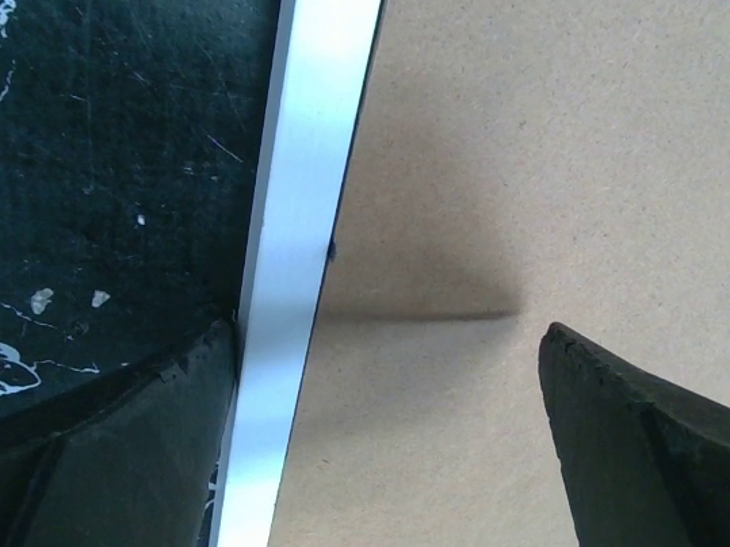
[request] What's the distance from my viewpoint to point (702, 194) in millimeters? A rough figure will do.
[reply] 155 millimetres.
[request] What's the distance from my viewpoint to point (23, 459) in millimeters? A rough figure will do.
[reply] 67 millimetres.
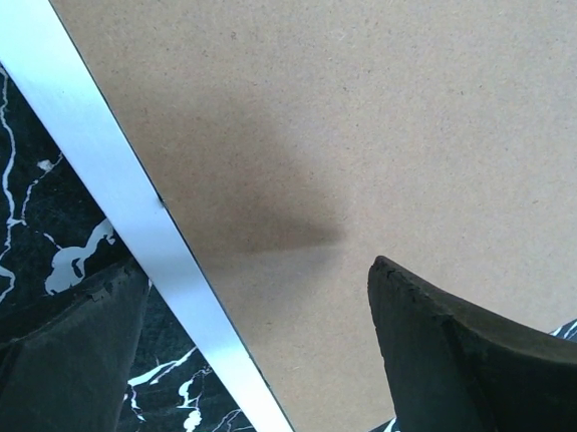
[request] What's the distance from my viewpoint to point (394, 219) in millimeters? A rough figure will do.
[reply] 178 millimetres.
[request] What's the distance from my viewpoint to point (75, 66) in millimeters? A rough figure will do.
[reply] 102 millimetres.
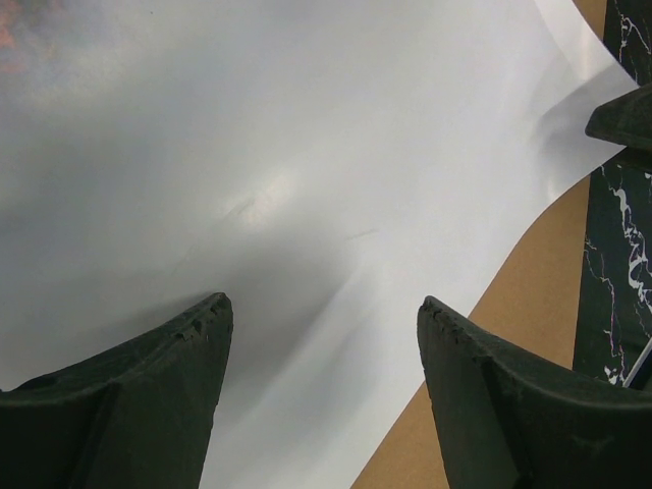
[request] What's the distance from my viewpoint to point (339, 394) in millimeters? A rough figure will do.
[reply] 187 millimetres.
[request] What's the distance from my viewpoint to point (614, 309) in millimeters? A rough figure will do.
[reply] 304 millimetres.
